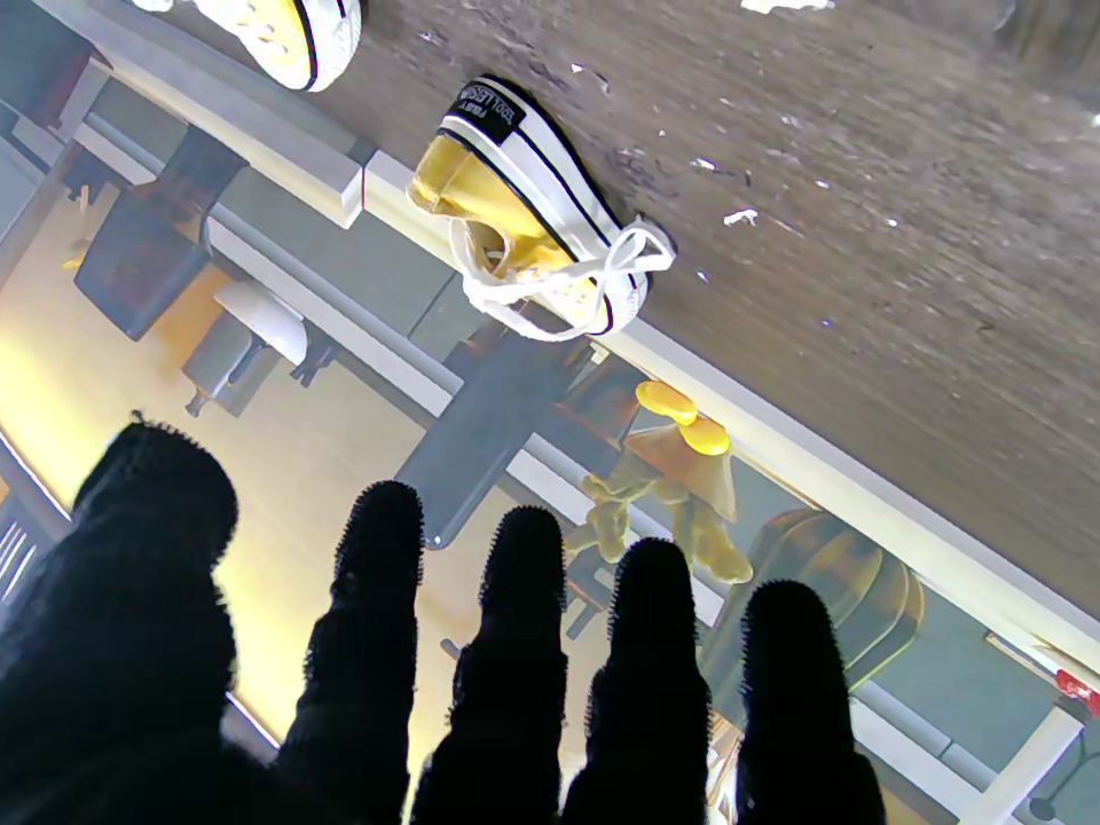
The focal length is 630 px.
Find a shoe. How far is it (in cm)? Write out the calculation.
Pixel: (543, 248)
Edges: (464, 286), (583, 168)
Apparent size = √((583 - 464)² + (286 - 168)²) = 168 px
Real size ≈ 9.0 cm
Depth = focal length · real size / apparent size = 630 · 9.0 / 168 = 33.8 cm
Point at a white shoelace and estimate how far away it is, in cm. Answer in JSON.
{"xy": [641, 253], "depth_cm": 36.6}
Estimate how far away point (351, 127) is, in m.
0.649
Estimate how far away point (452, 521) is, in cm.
60.9
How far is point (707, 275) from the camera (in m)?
0.366
